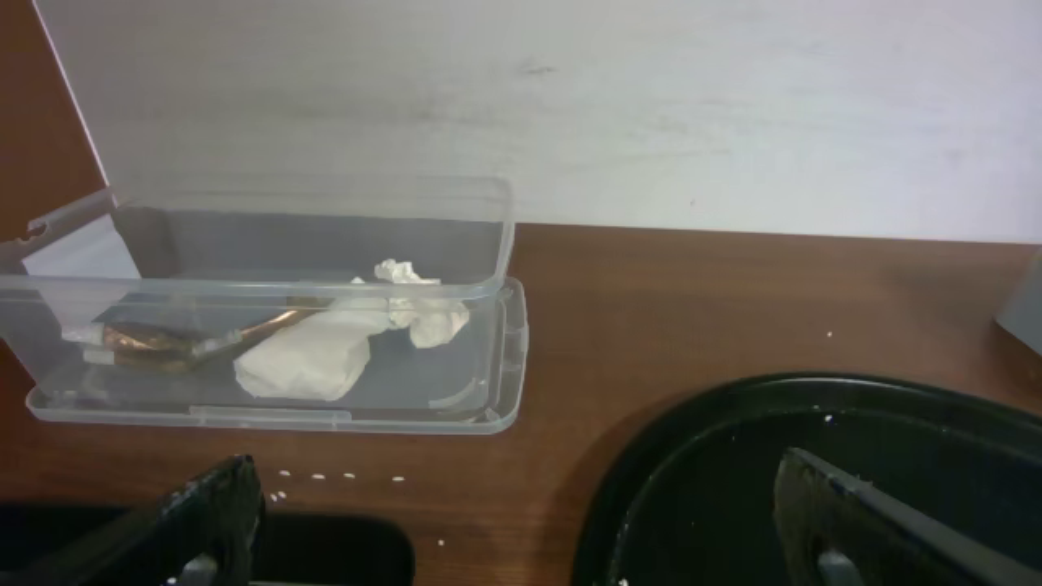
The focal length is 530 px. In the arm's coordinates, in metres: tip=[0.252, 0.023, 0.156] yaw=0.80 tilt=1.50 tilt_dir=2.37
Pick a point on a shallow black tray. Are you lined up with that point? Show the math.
Shallow black tray: pixel (946, 448)
Going straight down, the gripper lands: below the image
Offset right in the image: about 0.270 m
Offset up in the image: about 0.171 m
Image right, in the arm's axes = (cos(yaw), sin(yaw)) = (cos(0.80), sin(0.80)) = (0.697, 0.717)
Image up, in the arm's axes = (-sin(yaw), cos(yaw)) = (-0.717, 0.697)
Move = offset right * image right + offset up * image up = 0.270 * (0.697, 0.717) + 0.171 * (-0.717, 0.697) = (0.066, 0.313) m
Target = tip + move = (0.252, 0.023) + (0.066, 0.313) = (0.318, 0.336) m
Distance to move = sqrt(0.066^2 + 0.313^2) = 0.320 m
Lined up (within 0.02 m)? 0.320 >= 0.02, so no
